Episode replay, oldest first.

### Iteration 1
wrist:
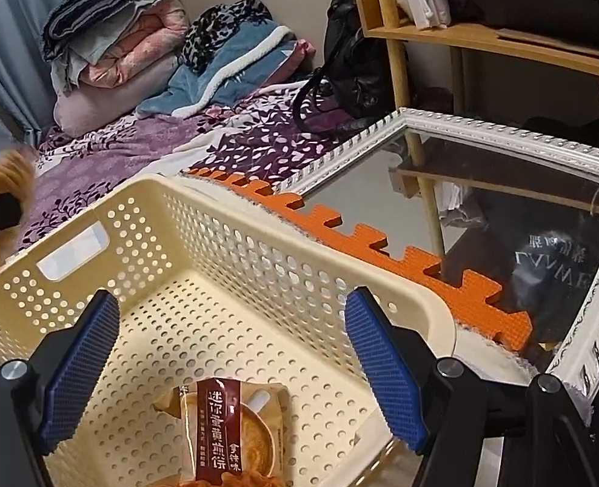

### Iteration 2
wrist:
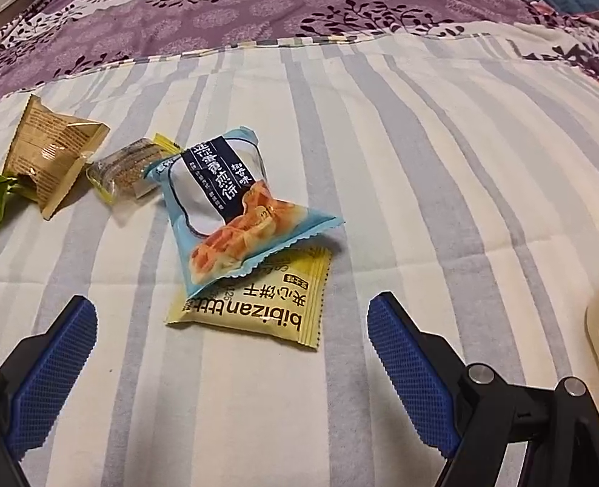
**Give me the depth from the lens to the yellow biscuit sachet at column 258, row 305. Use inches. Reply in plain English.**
The photo places the yellow biscuit sachet at column 258, row 305 at a depth of 6.6 inches.

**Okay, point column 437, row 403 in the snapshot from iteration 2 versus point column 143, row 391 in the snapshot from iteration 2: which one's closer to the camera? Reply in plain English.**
Comparing point column 437, row 403 in the snapshot from iteration 2 and point column 143, row 391 in the snapshot from iteration 2, the smaller distance from the camera belongs to point column 437, row 403 in the snapshot from iteration 2.

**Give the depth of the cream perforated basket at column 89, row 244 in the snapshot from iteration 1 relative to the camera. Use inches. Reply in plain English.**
The cream perforated basket at column 89, row 244 in the snapshot from iteration 1 lies at roughly 11.5 inches from the camera.

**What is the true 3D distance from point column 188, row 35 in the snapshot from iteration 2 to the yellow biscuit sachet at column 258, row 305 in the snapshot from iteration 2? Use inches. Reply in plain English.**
As the crow flies, point column 188, row 35 in the snapshot from iteration 2 to the yellow biscuit sachet at column 258, row 305 in the snapshot from iteration 2 is 24.6 inches.

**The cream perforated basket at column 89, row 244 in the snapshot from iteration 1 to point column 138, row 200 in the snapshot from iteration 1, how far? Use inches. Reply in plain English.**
From the cream perforated basket at column 89, row 244 in the snapshot from iteration 1 to point column 138, row 200 in the snapshot from iteration 1 it is 2.4 inches.

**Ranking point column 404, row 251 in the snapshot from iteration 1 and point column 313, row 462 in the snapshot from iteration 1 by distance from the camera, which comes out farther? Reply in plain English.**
Ranking point column 404, row 251 in the snapshot from iteration 1 and point column 313, row 462 in the snapshot from iteration 1 by depth, the farther comes out as point column 404, row 251 in the snapshot from iteration 1.

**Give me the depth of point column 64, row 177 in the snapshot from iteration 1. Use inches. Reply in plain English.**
From the lens, point column 64, row 177 in the snapshot from iteration 1 is about 37.6 inches away.

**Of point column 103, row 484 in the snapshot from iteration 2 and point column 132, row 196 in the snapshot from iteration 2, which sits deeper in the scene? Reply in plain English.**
Comparing how far point column 103, row 484 in the snapshot from iteration 2 and point column 132, row 196 in the snapshot from iteration 2 are from the camera, the farther is point column 132, row 196 in the snapshot from iteration 2.

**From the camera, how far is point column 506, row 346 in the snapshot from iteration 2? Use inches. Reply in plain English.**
The camera's distance to point column 506, row 346 in the snapshot from iteration 2 comes out to 6.2 inches.

